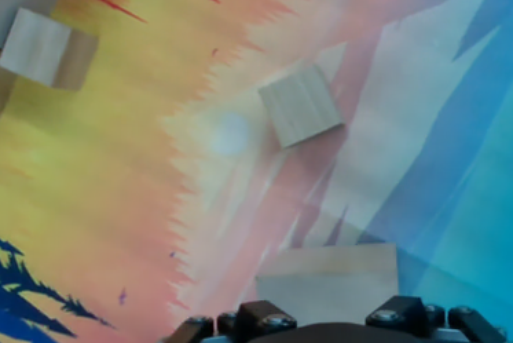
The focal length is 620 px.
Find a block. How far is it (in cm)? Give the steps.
Location: (297, 98)
Endpoints: (288, 75), (313, 135)
Span in the image = sqrt((313 - 288)**2 + (135 - 75)**2) = 65 px
Real span ~ 3.0 cm
Distance = focal length * real span / span in the image = 620 * 3.0 / 65 = 28.6 cm
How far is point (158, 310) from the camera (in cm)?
32.7
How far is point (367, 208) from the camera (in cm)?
31.6
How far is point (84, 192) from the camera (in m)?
0.33
